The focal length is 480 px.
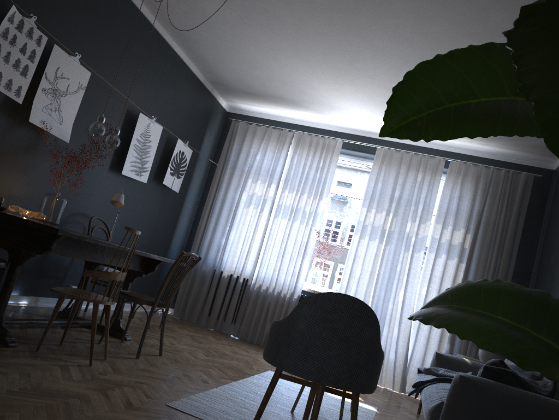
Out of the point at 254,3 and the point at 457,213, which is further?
the point at 457,213

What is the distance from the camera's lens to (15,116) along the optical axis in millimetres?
3676

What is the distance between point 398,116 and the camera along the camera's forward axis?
0.71 meters

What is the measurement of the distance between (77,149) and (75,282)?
1.32m

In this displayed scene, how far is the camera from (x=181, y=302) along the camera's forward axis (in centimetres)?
634

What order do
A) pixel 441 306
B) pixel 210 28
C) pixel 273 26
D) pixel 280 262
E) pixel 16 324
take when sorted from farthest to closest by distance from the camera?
1. pixel 280 262
2. pixel 210 28
3. pixel 273 26
4. pixel 16 324
5. pixel 441 306

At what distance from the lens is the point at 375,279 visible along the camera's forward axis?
577cm

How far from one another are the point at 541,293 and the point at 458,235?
17.7ft

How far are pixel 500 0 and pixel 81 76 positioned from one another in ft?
10.8

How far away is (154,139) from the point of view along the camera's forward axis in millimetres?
5276

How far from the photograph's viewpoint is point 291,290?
6.01 metres

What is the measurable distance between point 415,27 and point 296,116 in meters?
2.81

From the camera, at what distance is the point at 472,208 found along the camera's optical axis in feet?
18.4

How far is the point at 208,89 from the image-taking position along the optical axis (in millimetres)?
6323

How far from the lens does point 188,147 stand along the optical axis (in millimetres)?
5976

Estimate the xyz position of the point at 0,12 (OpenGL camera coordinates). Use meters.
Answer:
(-1.94, 1.43, -3.38)

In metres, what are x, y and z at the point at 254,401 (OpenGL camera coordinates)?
(-0.16, -1.19, -3.14)

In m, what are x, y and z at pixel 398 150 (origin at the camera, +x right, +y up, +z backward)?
(1.48, 0.84, -6.02)

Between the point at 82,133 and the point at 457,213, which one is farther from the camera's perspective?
the point at 457,213

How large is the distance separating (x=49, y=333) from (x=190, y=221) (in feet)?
11.2

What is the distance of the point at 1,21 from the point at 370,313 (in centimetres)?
319

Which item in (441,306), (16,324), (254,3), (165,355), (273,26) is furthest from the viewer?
(273,26)
